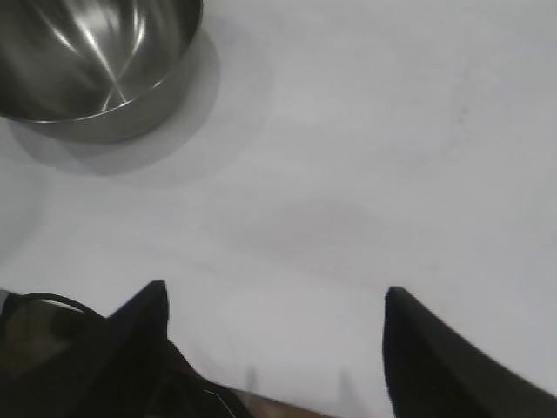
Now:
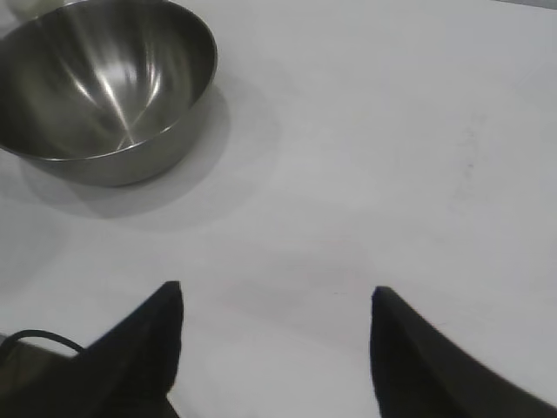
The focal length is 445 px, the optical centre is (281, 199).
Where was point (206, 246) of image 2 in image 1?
[204, 201]
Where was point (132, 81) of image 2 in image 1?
[115, 26]
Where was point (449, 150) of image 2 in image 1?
[446, 93]
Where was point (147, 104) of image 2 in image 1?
[133, 52]
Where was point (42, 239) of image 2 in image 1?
[39, 200]
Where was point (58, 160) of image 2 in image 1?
[48, 122]
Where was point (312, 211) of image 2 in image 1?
[308, 162]
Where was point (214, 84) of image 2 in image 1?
[201, 30]
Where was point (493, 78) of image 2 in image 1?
[493, 13]
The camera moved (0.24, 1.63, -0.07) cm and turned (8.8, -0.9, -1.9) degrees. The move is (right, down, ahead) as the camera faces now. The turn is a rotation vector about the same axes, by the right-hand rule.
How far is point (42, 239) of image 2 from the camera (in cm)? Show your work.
Match in image 1: (39, 200)
Lens distortion: small
Corrected for the turn = (39, 200) rotated by (-8.8, 0.9, 1.9) degrees = (44, 261)
Parallax in y = 261 - 239 = 22 px
Pixels from centre = 261 - 199 = 62 px
Depth = (focal length * move down - pixels from centre * move ahead) / parallax = (445 * 1.63 - 62 * (-0.07)) / 22 = (725.35 - (-4.34)) / 22 = 729.69 / 22 = 33.2 cm
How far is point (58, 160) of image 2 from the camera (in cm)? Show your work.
Match in image 1: (48, 122)
Lens distortion: small
Corrected for the turn = (48, 122) rotated by (-8.8, 0.9, 1.9) degrees = (62, 184)
Parallax in y = 184 - 160 = 24 px
Pixels from centre = 184 - 199 = -15 px
Depth = (focal length * move down - pixels from centre * move ahead) / parallax = (445 * 1.63 - (-15) * (-0.07)) / 24 = (725.35 - 1.05) / 24 = 724.3 / 24 = 30.2 cm
